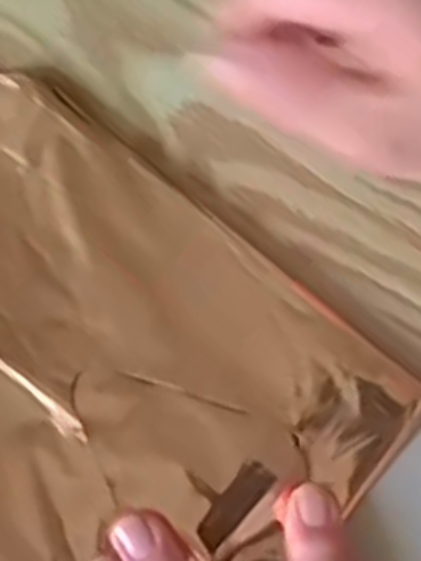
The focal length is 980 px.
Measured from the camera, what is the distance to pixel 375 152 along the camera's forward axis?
27.6 cm

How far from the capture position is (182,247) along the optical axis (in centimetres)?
34.0

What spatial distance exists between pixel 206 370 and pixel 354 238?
7.0 cm

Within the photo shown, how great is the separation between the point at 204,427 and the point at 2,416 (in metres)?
0.067

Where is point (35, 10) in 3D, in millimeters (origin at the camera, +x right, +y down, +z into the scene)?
(-68, -105, 372)

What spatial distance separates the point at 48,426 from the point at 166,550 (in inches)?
2.17

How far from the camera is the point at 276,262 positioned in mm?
342

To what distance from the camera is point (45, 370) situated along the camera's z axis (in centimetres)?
32.9

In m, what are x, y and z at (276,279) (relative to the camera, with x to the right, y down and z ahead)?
(0.022, -0.001, 0.339)

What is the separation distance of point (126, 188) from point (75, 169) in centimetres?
2.0

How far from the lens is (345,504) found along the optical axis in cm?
31.6

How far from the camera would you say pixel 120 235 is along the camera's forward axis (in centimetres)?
34.1

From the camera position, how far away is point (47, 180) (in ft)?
1.140

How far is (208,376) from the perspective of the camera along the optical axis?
329mm

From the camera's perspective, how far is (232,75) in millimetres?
280

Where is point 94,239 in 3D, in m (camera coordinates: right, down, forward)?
(-0.040, -0.014, 0.341)

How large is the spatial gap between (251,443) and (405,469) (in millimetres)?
49
